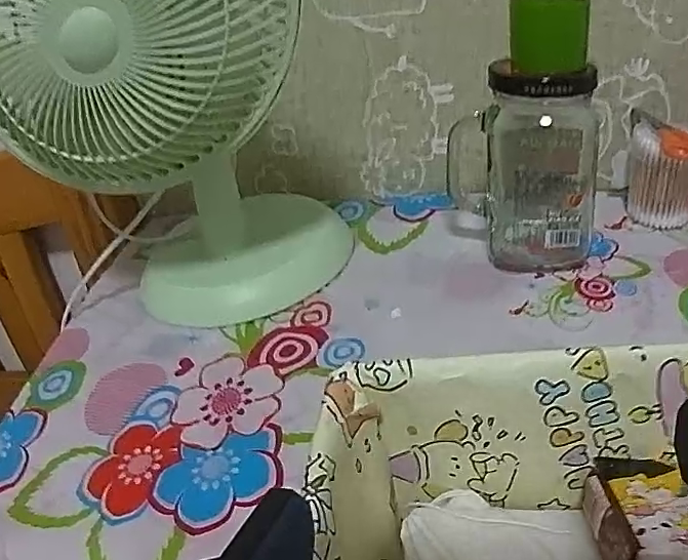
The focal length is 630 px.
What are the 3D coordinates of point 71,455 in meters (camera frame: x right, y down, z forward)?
(-0.172, 0.099, 0.350)

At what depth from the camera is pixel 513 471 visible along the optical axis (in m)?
0.22

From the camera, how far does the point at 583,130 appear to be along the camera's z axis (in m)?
0.38

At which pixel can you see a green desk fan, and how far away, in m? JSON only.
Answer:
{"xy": [134, 73], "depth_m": 0.309}

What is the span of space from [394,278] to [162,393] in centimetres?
18.1

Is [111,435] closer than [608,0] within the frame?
Yes

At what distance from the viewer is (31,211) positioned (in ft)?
1.95

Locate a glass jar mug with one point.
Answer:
(539, 175)

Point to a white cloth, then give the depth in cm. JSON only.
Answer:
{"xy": [503, 550], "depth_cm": 17.7}

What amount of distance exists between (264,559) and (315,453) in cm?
8.9

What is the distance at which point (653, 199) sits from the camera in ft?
1.48

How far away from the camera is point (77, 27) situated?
0.29 metres

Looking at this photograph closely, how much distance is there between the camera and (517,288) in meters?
0.42

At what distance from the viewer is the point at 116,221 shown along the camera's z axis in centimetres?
59.0

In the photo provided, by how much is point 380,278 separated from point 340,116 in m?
0.17

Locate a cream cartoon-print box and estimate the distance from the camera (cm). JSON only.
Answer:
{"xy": [524, 375], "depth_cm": 20.3}

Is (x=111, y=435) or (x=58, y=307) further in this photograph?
(x=58, y=307)

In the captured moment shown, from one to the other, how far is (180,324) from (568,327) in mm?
268

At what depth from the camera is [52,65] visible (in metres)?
0.30

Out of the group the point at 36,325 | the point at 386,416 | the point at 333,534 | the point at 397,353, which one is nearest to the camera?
the point at 333,534

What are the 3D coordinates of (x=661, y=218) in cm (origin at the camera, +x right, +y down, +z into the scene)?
(25.0, -5.2, 45.5)
